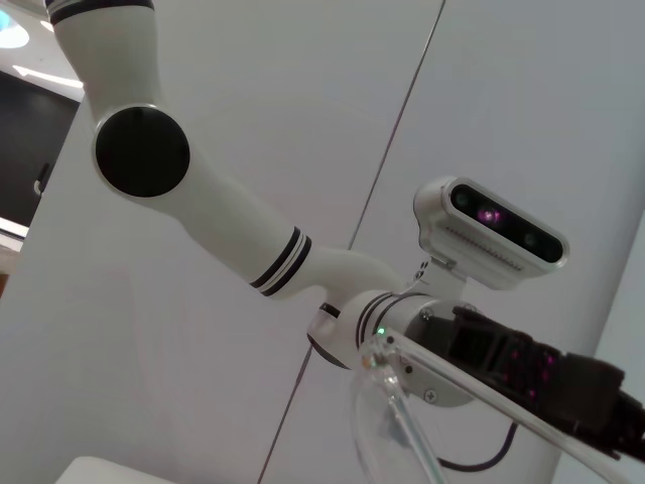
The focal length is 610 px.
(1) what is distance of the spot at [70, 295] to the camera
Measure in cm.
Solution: approximately 70.6 centimetres
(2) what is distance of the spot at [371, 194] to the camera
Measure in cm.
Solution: approximately 75.6 centimetres
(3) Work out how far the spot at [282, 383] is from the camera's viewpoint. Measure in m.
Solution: approximately 0.747 metres
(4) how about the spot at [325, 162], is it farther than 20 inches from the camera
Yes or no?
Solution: yes
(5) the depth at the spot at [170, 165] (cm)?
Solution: approximately 38.0 centimetres
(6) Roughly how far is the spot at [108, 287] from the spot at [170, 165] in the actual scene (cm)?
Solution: approximately 38.2 centimetres
